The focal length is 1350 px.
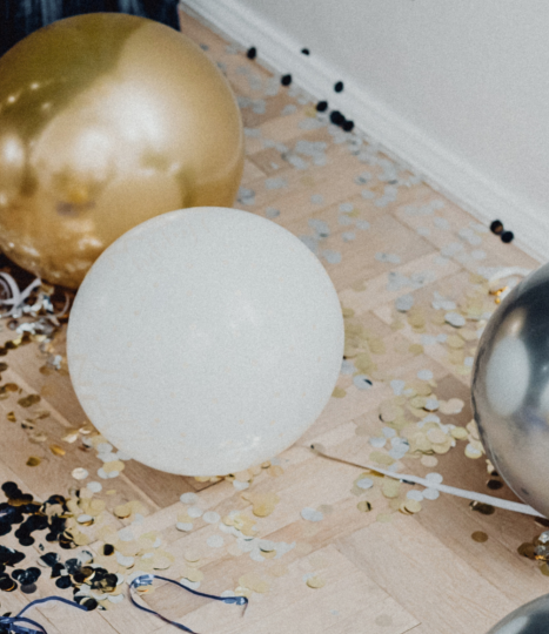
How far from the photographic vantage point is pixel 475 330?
2.14 meters

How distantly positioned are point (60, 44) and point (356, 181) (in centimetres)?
66

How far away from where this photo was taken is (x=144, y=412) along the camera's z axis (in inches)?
66.4

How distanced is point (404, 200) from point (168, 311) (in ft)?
2.86

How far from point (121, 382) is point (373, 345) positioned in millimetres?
545

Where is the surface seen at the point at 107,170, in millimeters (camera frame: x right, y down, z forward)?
(-237, -208, 1939)

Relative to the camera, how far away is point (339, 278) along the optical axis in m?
2.24

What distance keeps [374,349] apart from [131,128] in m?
0.51

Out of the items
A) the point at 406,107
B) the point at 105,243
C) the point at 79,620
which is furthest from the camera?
the point at 406,107

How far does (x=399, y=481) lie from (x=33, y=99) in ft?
2.49

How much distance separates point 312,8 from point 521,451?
50.0 inches

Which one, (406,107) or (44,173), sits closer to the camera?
(44,173)

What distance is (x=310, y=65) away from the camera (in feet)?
8.73

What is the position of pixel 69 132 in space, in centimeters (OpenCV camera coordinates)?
(-29, -26, 193)

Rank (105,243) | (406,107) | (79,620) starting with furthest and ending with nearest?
1. (406,107)
2. (105,243)
3. (79,620)

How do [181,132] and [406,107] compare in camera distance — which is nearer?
[181,132]

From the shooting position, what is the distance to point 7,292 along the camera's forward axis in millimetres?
2194

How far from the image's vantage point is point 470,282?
224cm

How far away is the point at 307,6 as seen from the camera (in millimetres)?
2641

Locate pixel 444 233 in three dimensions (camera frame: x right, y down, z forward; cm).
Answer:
(30, -15, 235)

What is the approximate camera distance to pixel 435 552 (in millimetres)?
1795

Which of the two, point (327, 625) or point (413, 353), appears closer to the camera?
point (327, 625)

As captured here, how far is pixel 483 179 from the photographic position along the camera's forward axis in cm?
237
